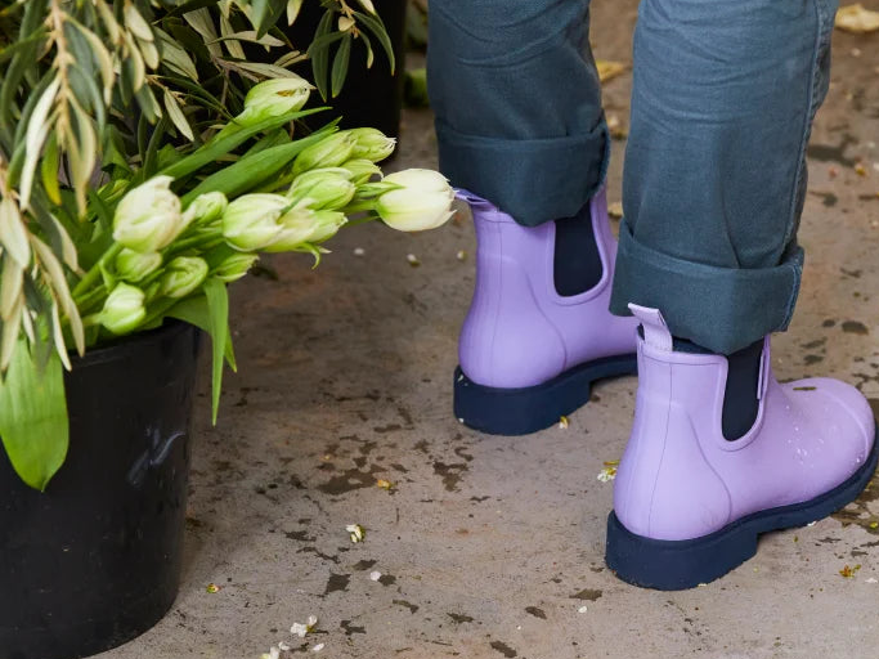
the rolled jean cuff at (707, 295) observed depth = 1.9 m.
